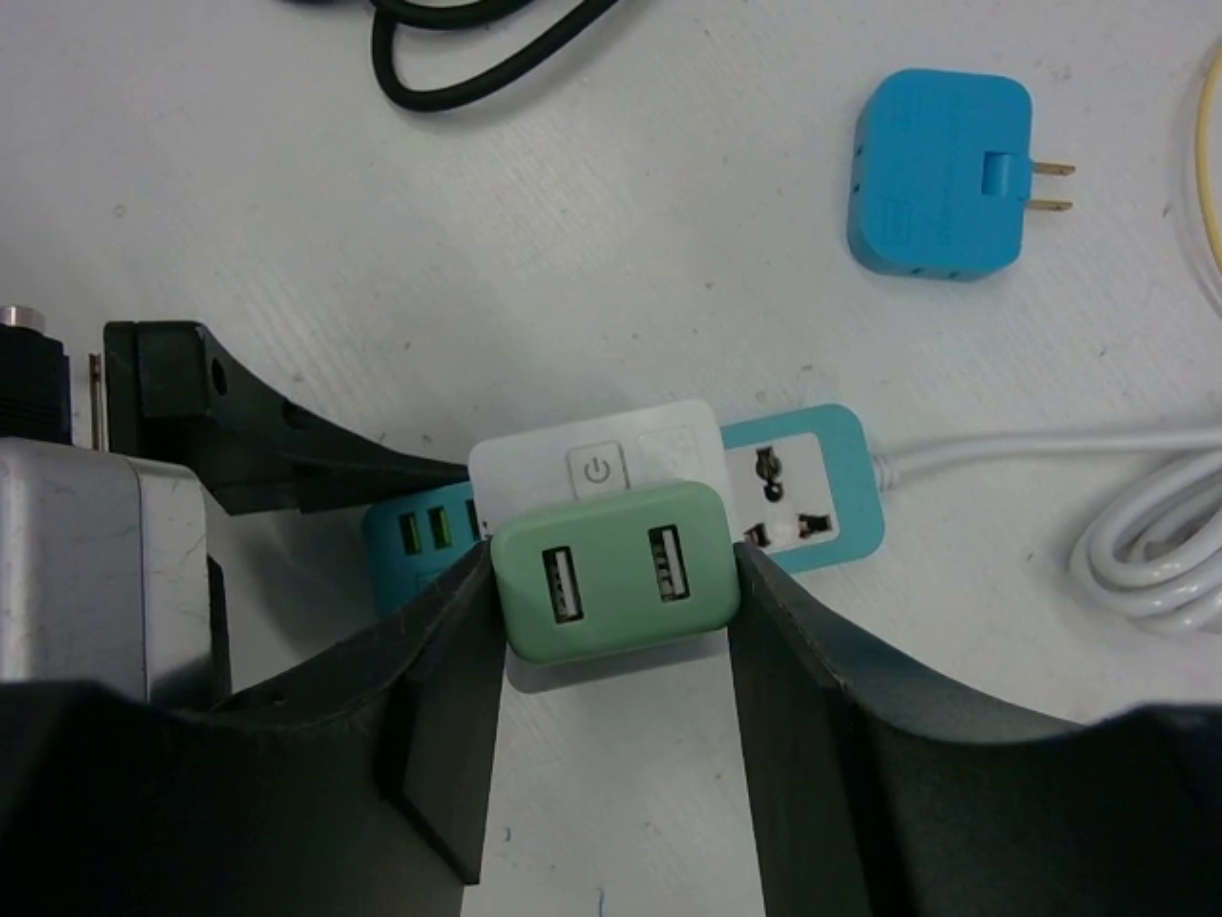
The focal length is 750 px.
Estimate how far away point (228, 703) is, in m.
0.074
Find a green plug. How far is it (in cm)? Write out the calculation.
Position in the image: (621, 572)
Edges: (502, 596), (732, 549)
Apparent size = √((732 - 502)² + (596 - 549)²) = 235 px
True size ≈ 3.9 cm
Depth = focal length · true size / apparent size = 750 · 3.9 / 235 = 12.4 cm
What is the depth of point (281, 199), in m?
0.259
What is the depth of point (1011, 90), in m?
0.244
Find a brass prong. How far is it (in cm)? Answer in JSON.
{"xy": [1058, 170], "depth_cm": 25.4}
